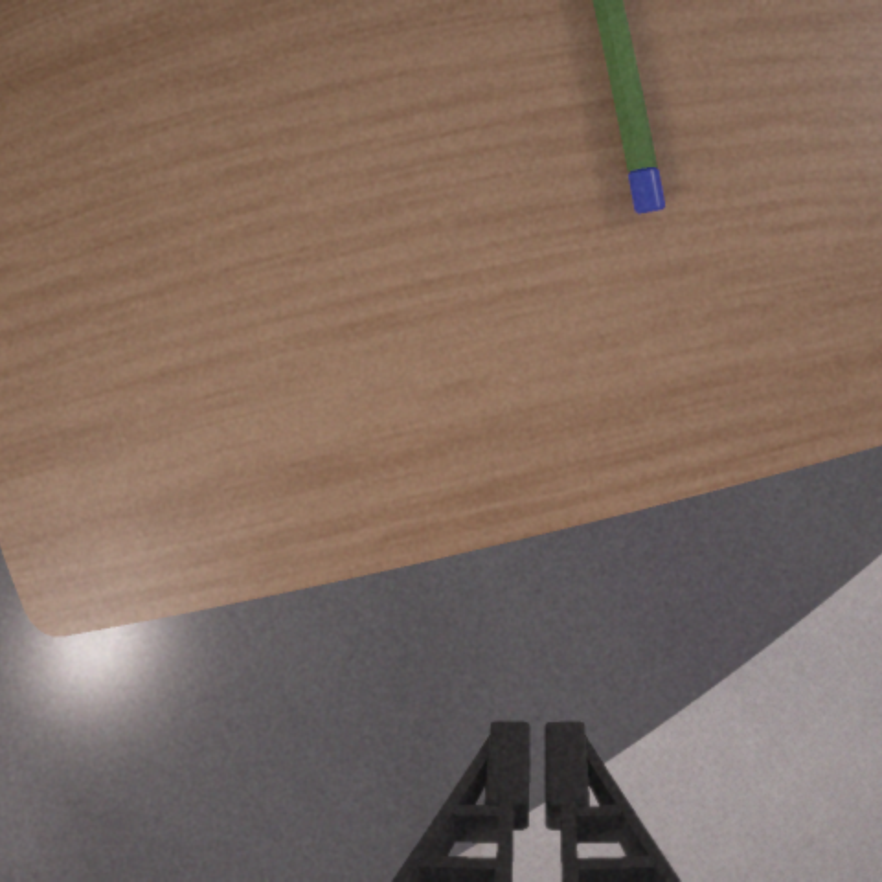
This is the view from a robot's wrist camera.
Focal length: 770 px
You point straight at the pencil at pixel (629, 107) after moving 1 inch to the right and 4 inches up.
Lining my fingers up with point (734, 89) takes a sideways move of 3 inches to the right.
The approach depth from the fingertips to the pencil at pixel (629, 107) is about 7 inches.
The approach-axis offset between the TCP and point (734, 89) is 8 inches.
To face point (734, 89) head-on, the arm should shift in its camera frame up.
